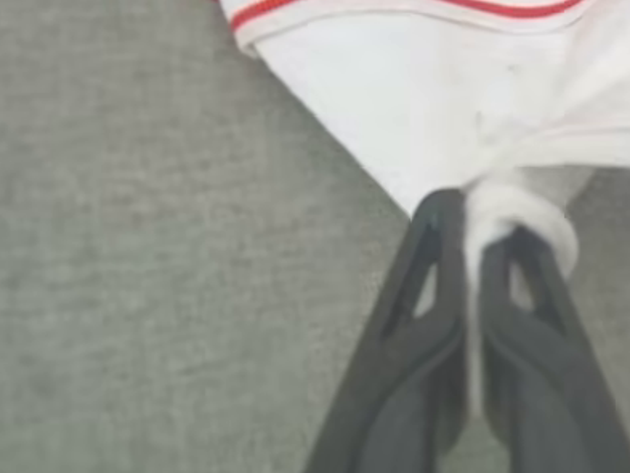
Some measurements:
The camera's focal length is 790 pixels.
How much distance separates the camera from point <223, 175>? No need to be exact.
It's roughly 0.17 m from the lens.
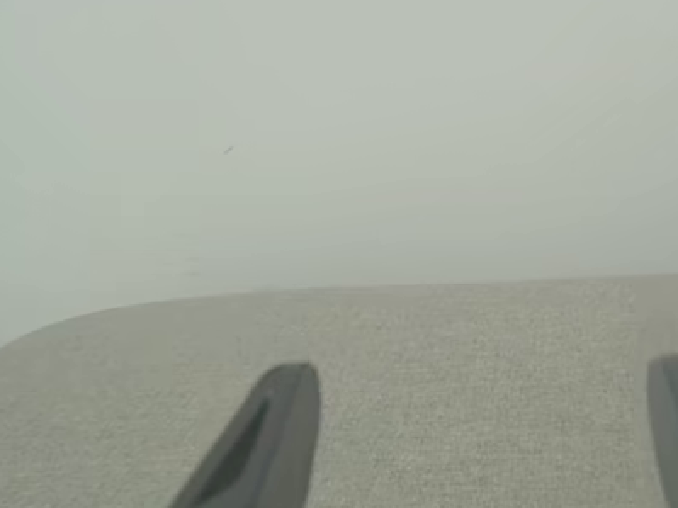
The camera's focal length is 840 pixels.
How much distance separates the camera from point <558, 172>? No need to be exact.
It's roughly 0.65 m from the lens.
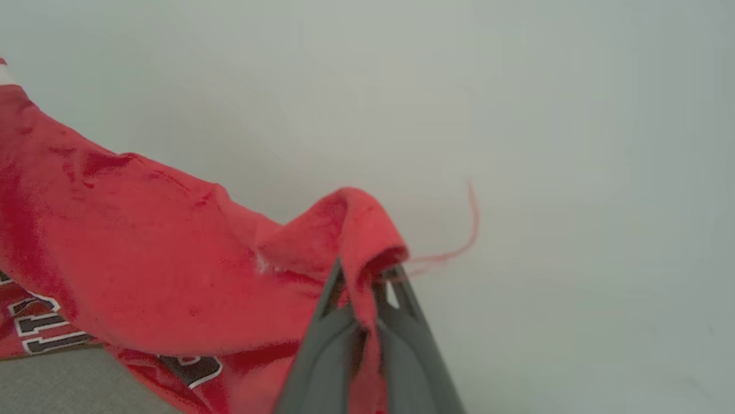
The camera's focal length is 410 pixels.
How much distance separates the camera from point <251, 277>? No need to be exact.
It's roughly 0.18 m from the lens.
